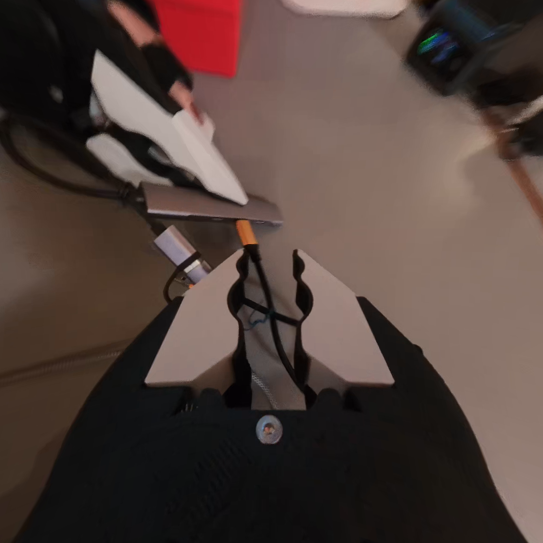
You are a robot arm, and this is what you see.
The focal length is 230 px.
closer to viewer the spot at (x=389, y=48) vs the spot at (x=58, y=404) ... The spot at (x=58, y=404).
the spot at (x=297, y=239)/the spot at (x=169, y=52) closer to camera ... The spot at (x=169, y=52).
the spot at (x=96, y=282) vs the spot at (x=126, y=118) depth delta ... 0.039 m.
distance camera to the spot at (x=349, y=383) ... 0.063 m.
